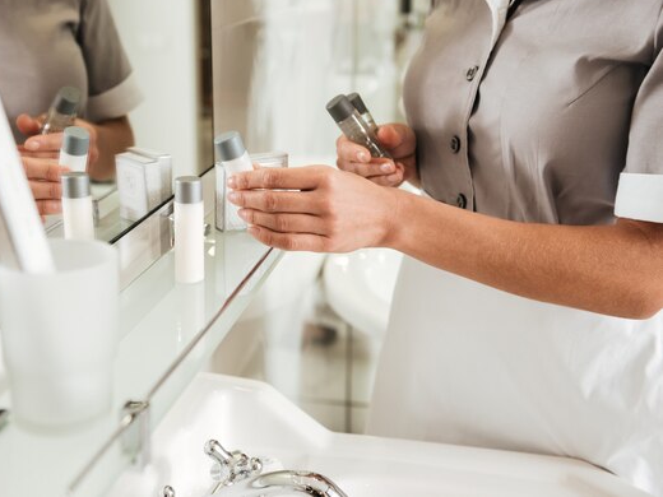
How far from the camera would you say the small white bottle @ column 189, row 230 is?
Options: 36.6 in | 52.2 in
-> 36.6 in
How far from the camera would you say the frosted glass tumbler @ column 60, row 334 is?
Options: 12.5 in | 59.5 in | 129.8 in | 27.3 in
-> 27.3 in
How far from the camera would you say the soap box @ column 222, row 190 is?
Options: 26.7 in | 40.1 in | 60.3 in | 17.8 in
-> 40.1 in
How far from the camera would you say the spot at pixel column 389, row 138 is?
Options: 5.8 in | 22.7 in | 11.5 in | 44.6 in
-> 44.6 in
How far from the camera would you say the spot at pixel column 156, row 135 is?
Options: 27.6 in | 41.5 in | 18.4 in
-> 41.5 in
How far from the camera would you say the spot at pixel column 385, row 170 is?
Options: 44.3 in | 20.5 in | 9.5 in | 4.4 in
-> 44.3 in
